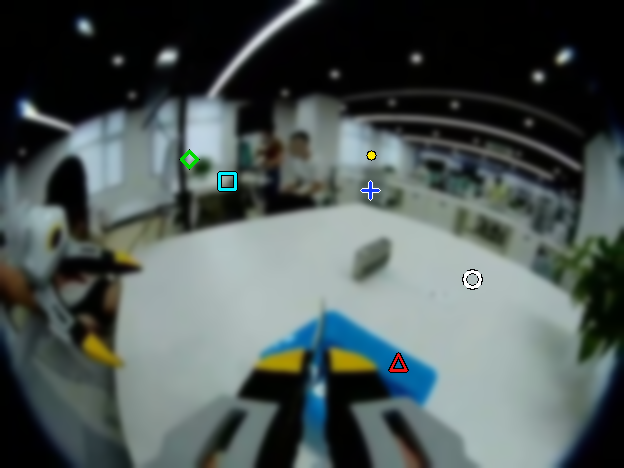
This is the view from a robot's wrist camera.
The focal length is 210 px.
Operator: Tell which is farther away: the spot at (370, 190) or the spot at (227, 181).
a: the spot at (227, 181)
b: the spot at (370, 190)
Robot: b
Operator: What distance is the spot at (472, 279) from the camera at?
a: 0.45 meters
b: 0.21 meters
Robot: a
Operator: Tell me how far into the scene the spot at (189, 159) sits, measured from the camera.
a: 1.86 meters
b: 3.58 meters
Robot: b
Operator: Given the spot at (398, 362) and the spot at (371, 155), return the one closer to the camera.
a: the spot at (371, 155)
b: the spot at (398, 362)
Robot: b
